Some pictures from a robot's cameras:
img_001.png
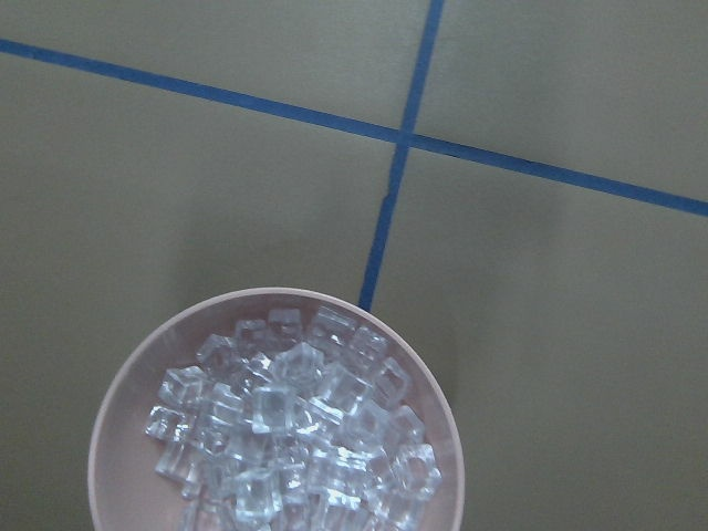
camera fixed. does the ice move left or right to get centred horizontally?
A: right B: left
A
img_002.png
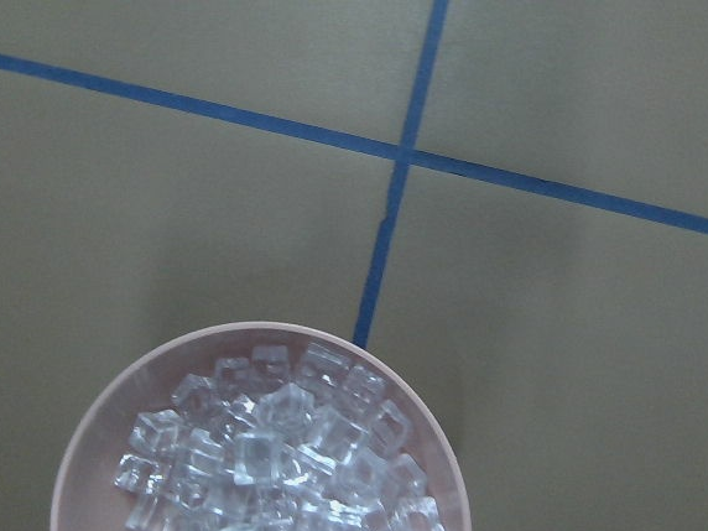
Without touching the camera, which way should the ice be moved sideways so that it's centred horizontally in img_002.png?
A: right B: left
A
